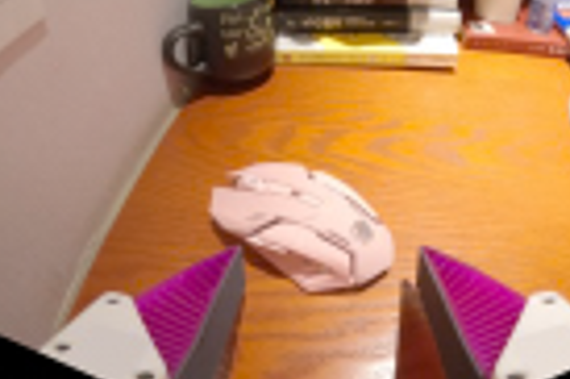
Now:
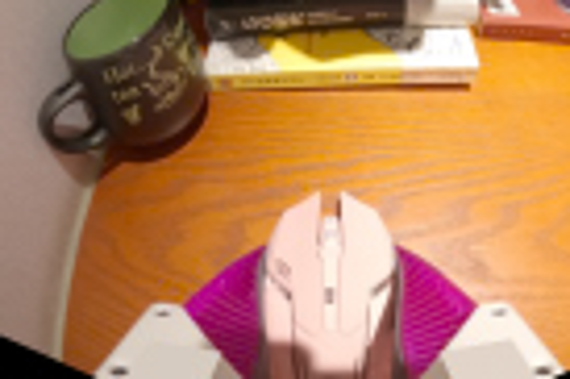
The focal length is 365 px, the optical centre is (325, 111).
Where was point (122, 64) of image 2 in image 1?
[234, 13]
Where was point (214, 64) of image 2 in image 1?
[280, 45]
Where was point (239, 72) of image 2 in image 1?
[297, 50]
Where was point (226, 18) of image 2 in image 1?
[291, 18]
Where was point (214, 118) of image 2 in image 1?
[276, 78]
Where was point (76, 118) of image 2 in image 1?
[181, 58]
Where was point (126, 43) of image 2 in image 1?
[237, 5]
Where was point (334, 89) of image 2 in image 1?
[360, 68]
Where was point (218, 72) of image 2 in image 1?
[283, 50]
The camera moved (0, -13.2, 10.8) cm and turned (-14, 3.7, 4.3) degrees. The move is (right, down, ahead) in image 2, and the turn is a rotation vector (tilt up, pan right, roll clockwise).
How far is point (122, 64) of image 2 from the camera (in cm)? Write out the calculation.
In image 1: (234, 13)
Lens distortion: too large to triangulate
Depth by eye ≈ 17.9 cm
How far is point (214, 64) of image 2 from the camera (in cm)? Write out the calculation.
In image 1: (280, 45)
Lens distortion: small
Corrected for the turn = (280, 45) rotated by (14, -3.7, -4.3) degrees = (242, -50)
Disparity in y = -50 - 64 = -114 px
Pixels from centre = -50 - 111 = -161 px
Depth = (focal length × move down - pixels from centre × move ahead) / disparity = (365 × (-13.2) - (-161) × 10.8) / (-114) = (-4818 - (-1738.8)) / (-114) = -3079.2 / (-114) = 27.0 cm
